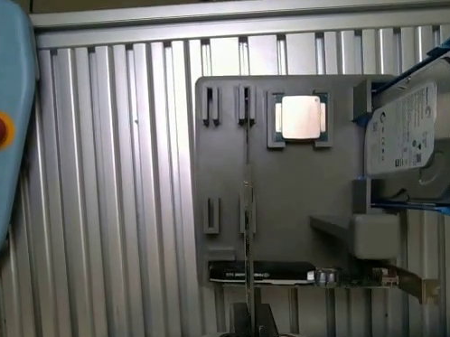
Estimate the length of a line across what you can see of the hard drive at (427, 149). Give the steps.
Physical size ~ 9.8 cm
Edges: (426, 203), (429, 63)
Apparent size = sqrt((429 - 426)**2 + (203 - 63)**2) = 140 px
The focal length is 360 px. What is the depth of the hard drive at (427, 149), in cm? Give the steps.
Distance from the camera = focal length * physical size / apparent size = 360 * 9.8 / 140 = 25.2 cm
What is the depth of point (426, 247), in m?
0.376
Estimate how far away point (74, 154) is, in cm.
37.7
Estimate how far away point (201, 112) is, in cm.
35.9
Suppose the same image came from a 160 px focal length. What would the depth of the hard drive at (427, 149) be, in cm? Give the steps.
Distance from the camera = focal length * physical size / apparent size = 160 * 9.8 / 140 = 11.2 cm
